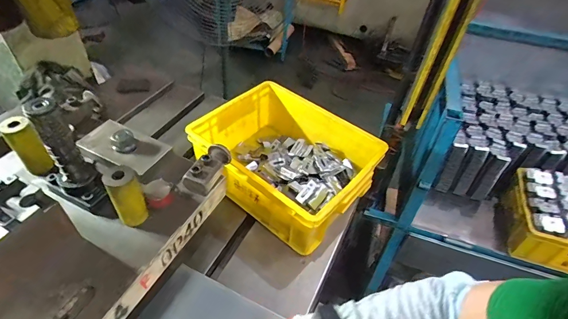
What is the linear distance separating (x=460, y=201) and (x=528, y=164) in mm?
224

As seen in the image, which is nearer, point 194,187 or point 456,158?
point 194,187

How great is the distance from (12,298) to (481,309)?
53.0 cm

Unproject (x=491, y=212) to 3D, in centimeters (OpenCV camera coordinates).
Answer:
(68.1, 17.4, 110.7)

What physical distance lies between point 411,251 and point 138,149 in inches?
35.37

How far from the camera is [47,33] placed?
0.993 feet

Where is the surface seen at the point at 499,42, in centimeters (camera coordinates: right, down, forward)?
(77.2, -41.9, 121.3)

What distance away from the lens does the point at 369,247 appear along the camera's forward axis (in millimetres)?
1698

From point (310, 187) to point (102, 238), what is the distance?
0.36m

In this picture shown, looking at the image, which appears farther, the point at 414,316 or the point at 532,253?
the point at 532,253

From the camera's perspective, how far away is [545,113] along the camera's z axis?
1276 mm

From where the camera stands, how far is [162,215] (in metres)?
0.54

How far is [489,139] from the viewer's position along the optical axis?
1112 mm

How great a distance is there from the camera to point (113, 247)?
488 mm

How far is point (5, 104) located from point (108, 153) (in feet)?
2.05

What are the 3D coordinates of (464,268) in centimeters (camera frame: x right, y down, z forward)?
(57.1, 34.6, 107.0)

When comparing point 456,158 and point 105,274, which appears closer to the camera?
point 105,274

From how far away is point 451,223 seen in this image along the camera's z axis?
107.8 centimetres

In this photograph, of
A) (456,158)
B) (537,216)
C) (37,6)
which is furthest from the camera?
(456,158)

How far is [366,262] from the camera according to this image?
1.71m

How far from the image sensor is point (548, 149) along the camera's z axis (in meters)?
1.09

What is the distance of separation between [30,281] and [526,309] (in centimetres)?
55.3

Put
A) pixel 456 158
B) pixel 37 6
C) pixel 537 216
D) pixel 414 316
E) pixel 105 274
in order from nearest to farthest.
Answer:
pixel 37 6
pixel 414 316
pixel 105 274
pixel 537 216
pixel 456 158
